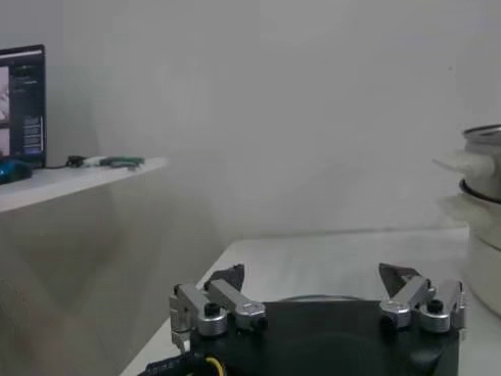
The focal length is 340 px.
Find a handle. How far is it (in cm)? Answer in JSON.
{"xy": [463, 162], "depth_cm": 37.7}
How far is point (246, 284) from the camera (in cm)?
55.5
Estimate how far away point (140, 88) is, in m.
0.75
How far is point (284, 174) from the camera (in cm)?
74.3
